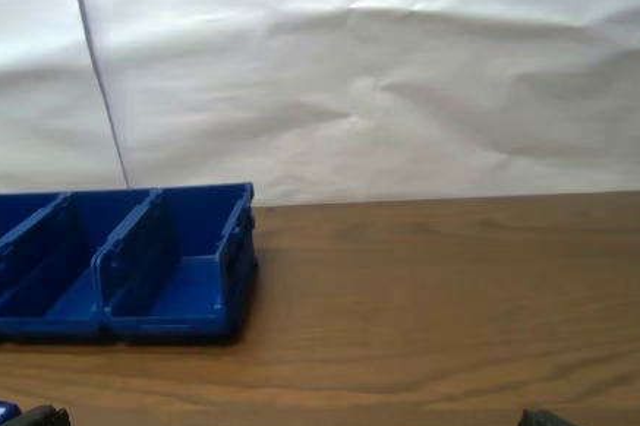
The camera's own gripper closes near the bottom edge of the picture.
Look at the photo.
<question>With 60 centimeters more along my pointing direction, would I still be short of the blue tray at (126,262)? True or false?</question>
<answer>False.</answer>
<question>Tell me which way, left or right, the TCP should go for the blue tray at (126,262).</question>
<answer>Left.</answer>
